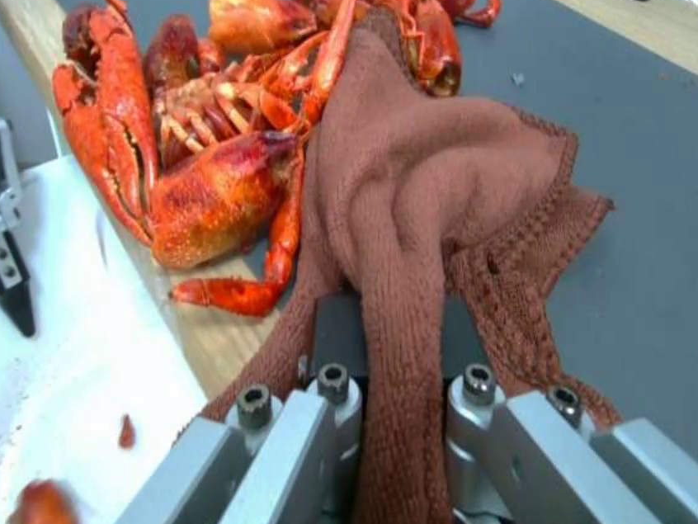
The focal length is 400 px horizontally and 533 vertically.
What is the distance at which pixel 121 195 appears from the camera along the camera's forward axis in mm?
158

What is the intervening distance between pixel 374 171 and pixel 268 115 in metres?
0.061

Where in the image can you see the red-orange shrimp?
(200, 147)

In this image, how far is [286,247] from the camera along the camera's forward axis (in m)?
0.156

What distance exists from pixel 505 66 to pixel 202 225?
24.5 cm

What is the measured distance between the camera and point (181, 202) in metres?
0.152

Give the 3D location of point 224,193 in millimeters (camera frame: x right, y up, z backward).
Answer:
(-48, 19, -153)

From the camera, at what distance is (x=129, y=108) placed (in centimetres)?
16.5

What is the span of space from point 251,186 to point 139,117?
5.4 centimetres

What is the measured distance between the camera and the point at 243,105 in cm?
17.7

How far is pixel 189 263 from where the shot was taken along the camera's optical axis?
6.18 inches

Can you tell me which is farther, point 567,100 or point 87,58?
point 567,100

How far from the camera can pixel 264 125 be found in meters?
0.172

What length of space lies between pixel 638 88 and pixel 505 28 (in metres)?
0.106

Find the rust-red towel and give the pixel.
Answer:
(413, 207)

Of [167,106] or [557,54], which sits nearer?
[167,106]

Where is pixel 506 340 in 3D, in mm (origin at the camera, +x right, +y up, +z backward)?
(55, -21, -139)

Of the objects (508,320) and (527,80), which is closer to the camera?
(508,320)

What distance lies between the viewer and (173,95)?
0.178m
